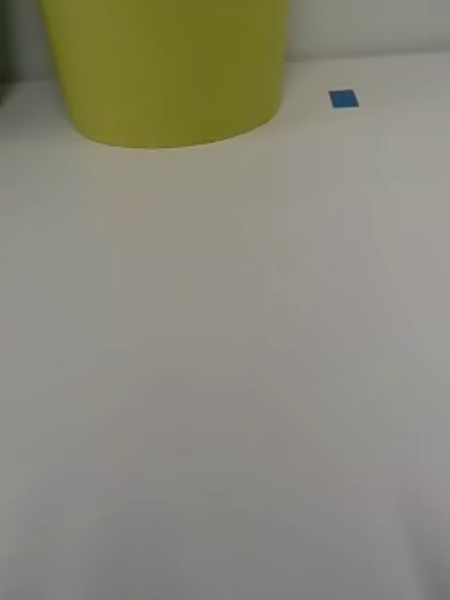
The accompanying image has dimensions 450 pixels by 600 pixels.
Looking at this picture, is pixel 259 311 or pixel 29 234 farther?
pixel 29 234

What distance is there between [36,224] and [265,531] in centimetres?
23.1

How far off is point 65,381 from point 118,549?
3.17 inches

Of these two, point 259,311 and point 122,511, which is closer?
point 122,511

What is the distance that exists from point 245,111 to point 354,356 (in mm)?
242

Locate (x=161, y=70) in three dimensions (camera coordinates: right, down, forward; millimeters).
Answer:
(-39, -143, 425)

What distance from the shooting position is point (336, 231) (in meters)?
0.356

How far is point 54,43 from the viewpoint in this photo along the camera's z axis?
44.8cm

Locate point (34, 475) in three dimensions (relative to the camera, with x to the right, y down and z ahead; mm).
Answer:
(-63, 58, 236)

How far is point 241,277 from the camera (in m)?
0.325

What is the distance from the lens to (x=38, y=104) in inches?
21.65

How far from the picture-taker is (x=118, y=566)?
0.207m

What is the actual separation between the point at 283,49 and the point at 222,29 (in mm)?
76

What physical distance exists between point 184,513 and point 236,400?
0.050m

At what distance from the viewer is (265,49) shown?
448mm

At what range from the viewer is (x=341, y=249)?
341mm

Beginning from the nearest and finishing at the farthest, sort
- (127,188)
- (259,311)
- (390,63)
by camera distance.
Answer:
(259,311)
(127,188)
(390,63)

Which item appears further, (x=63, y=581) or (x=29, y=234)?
(x=29, y=234)

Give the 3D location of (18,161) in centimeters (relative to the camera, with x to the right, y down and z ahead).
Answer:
(-13.6, -9.2, 45.4)

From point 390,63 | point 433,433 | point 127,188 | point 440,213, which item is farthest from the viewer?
point 390,63

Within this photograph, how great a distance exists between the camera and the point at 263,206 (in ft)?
1.255

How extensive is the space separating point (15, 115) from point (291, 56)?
24.6 cm

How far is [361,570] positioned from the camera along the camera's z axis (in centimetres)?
20.2
